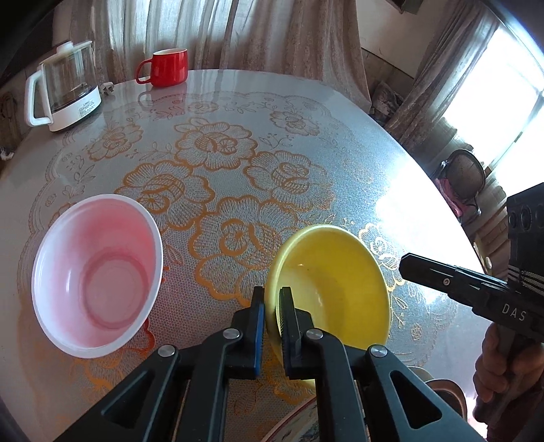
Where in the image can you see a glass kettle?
(68,88)

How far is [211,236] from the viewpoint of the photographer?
18.4cm

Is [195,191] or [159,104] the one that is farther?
[159,104]

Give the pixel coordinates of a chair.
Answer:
(466, 177)

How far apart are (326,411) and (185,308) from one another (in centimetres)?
13.2

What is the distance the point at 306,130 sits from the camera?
1.064ft

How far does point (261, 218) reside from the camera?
0.207 m

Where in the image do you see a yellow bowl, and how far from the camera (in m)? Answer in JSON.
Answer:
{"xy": [340, 271], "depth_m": 0.164}

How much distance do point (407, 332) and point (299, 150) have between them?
0.277m

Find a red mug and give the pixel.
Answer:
[166,66]

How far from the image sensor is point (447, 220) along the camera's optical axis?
12.74 inches

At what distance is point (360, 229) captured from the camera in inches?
9.18

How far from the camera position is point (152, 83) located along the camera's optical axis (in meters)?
0.314

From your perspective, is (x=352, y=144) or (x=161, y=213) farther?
(x=352, y=144)

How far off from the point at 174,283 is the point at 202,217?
69 millimetres

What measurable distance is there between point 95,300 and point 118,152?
196 millimetres

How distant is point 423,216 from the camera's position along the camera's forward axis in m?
0.295

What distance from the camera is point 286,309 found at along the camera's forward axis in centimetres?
9.6

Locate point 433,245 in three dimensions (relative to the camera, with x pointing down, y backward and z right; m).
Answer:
(0.013, -0.264, 0.266)

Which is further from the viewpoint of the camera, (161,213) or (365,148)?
(365,148)

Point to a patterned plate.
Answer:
(295, 424)

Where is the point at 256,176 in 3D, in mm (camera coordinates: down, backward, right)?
(-71, -236, -16)
